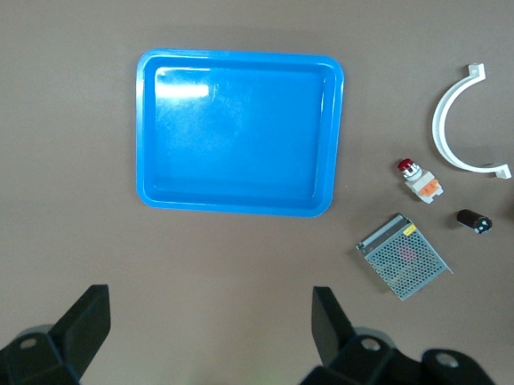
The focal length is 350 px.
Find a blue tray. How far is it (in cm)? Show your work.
Location: (238, 127)
Edges: (136, 127), (337, 137)
Span in pixels = √((337 - 136)² + (137 - 127)²) = 201 px
Actual span ≈ 33.1 cm
Depth = focal length × actual span / span in pixels = 350 × 33.1 / 201 = 57.6 cm
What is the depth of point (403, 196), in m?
0.604
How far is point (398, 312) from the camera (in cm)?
64.4
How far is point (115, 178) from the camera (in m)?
0.616
